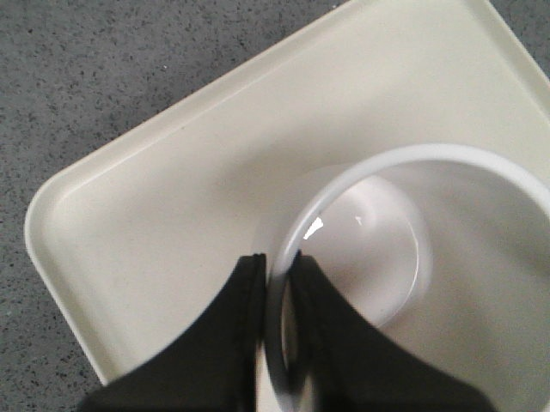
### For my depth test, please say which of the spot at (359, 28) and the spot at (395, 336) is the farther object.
the spot at (359, 28)

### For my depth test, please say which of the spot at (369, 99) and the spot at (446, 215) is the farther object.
the spot at (369, 99)

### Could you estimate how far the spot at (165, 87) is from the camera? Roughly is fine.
257 millimetres

